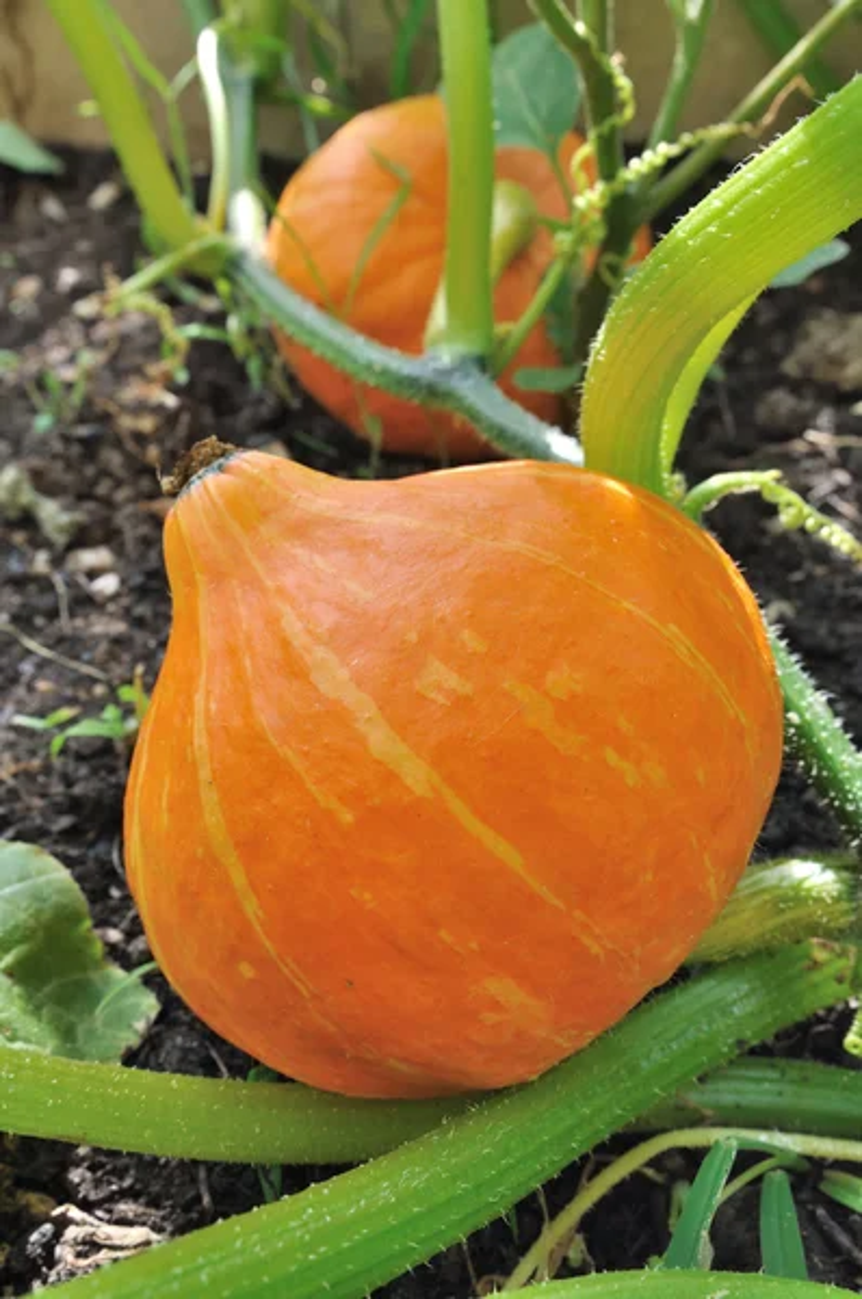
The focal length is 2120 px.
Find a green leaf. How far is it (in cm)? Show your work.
Position in the image: (533, 89)
Opposite edges: (531, 24), (542, 152)
Span in pixels = √((542 − 531)² + (152 − 24)²) = 128 px
Real span ≈ 4.9 cm
Depth = focal length × real span / span in pixels = 2120 × 4.9 / 128 = 81.2 cm
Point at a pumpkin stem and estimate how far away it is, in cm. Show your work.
Position in the image: (501, 250)
Opposite edges: (425, 349), (529, 193)
Span in pixels = √((529 − 425)² + (349 − 193)²) = 187 px
Real span ≈ 7.1 cm
Depth = focal length × real span / span in pixels = 2120 × 7.1 / 187 = 80.5 cm
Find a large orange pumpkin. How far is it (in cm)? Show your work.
Position in the image: (438, 765)
Opposite edges: (172, 979), (711, 544)
Span in pixels = √((711 − 172)² + (979 − 544)²) = 693 px
Real span ≈ 18.8 cm
Depth = focal length × real span / span in pixels = 2120 × 18.8 / 693 = 57.5 cm
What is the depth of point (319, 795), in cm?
56.7
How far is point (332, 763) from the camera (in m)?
0.567
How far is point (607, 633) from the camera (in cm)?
57.4
